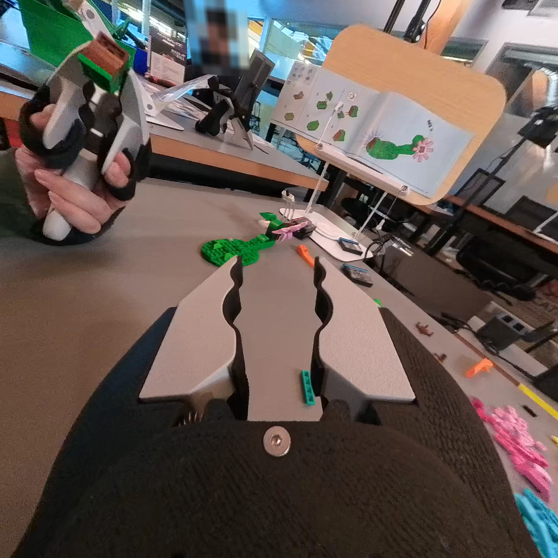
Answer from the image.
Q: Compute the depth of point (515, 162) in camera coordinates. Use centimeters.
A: approximately 287.1 centimeters
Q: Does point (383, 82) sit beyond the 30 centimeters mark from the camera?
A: yes
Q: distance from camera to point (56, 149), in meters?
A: approximately 0.183 meters
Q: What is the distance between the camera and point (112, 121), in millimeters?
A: approximately 206 millimeters
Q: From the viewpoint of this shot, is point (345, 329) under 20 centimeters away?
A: yes
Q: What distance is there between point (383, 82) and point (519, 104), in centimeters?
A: approximately 459.6 centimeters
